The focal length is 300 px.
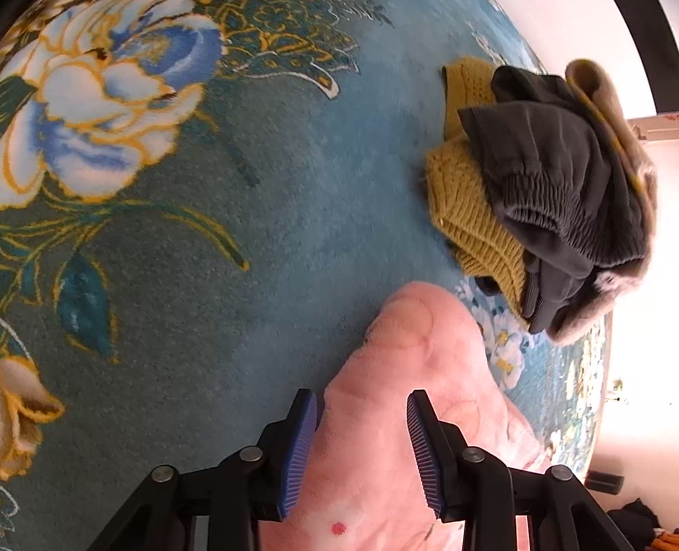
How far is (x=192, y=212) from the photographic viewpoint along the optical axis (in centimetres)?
15.7

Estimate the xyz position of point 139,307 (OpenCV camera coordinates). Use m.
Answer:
(-0.106, 0.014, 0.136)

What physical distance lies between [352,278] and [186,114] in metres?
0.16

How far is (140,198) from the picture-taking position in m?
0.14

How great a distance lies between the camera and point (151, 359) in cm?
13.6

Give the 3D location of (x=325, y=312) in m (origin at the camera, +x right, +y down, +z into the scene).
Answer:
(-0.009, 0.025, 0.202)

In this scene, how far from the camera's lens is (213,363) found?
15.5cm

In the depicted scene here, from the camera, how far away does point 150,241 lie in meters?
0.14

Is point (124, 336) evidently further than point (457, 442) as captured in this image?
Yes

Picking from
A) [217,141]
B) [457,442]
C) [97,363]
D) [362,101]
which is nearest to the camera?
[457,442]

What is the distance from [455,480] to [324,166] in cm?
20.1

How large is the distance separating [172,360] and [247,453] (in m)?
0.10

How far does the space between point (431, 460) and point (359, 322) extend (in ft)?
0.48

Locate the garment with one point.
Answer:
[403, 365]

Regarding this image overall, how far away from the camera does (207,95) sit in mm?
162

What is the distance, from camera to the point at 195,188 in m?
0.16

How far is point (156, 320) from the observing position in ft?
0.46
